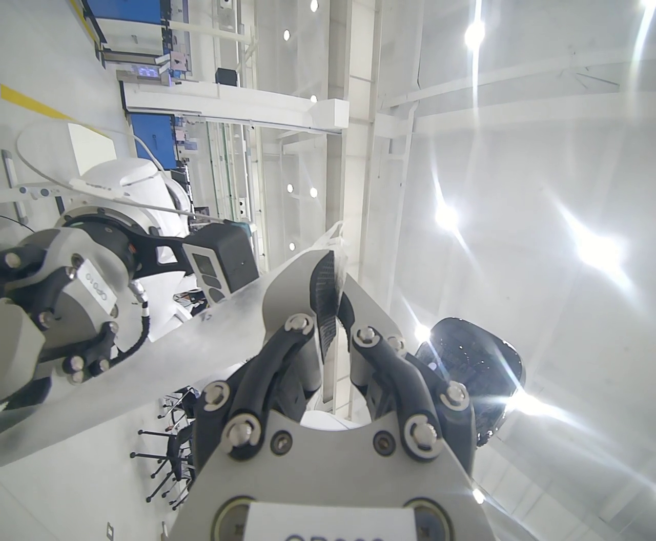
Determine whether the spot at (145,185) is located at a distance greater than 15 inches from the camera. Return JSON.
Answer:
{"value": false}
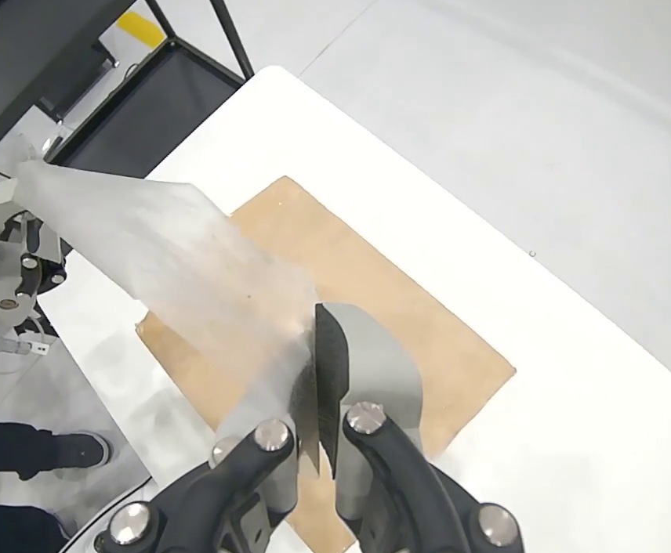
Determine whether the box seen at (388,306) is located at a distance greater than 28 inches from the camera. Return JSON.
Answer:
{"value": false}
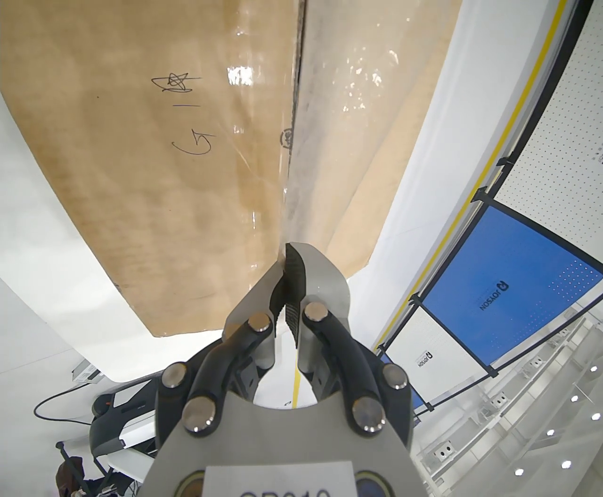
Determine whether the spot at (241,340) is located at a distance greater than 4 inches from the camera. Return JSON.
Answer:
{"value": false}
